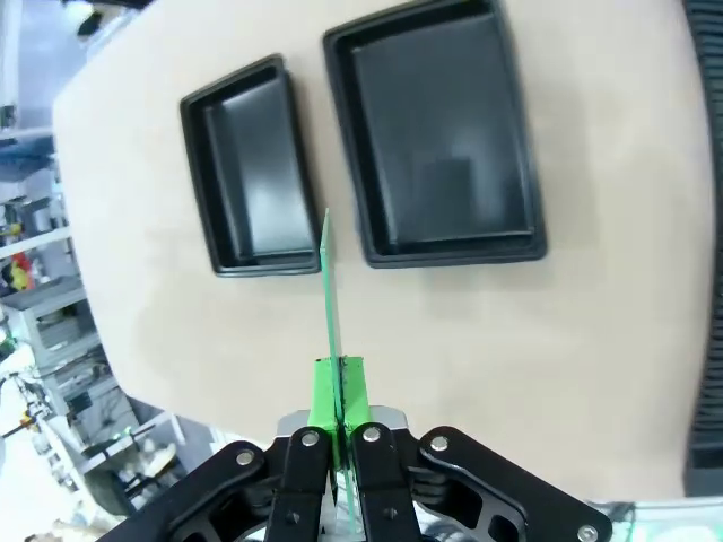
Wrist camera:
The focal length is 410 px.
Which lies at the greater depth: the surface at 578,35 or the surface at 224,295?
The surface at 224,295.
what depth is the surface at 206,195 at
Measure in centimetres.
Approximately 38.3 centimeters.
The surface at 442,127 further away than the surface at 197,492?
Yes.
